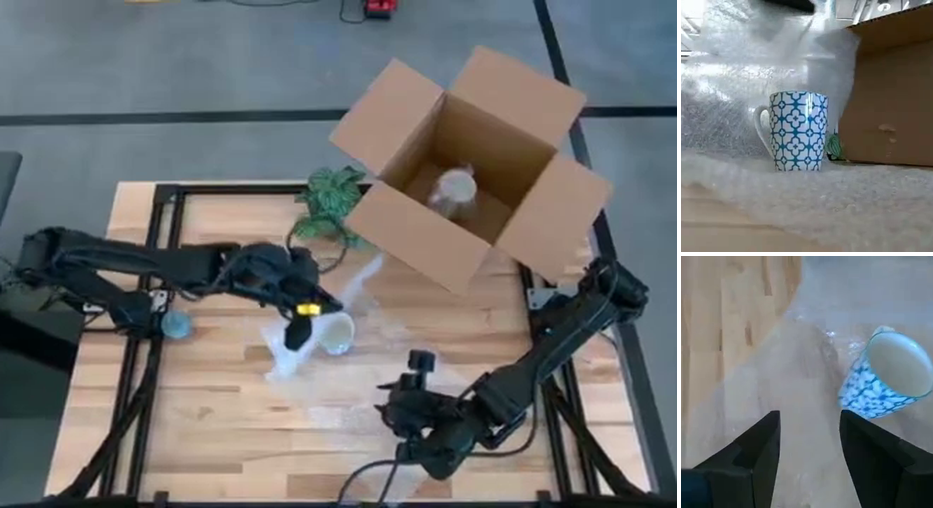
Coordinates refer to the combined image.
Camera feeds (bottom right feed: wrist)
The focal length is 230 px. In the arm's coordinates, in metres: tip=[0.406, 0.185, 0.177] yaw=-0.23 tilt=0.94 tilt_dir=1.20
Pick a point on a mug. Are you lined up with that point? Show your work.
Mug: pixel (887, 378)
Where the gripper would land if lowered straight down: (770, 481)
Error right in the image ≈ 0.112 m
Error up in the image ≈ 0.094 m
Image right, in the arm's axes = (cos(yaw), sin(yaw)) = (cos(-0.23), sin(-0.23)) = (0.974, -0.228)
Image up, in the arm's axes = (-sin(yaw), cos(yaw)) = (0.228, 0.974)
Move = error right · image right + error up · image up = 0.112 · (0.974, -0.228) + 0.094 · (0.228, 0.974) = (0.131, 0.066) m
New position = tip + move = (0.406, 0.185) + (0.131, 0.066) = (0.537, 0.251) m
Length of the move = √(0.131² + 0.066²) = 0.147 m
Lined up (within 0.02 m)? 0.147 ≥ 0.02, so no
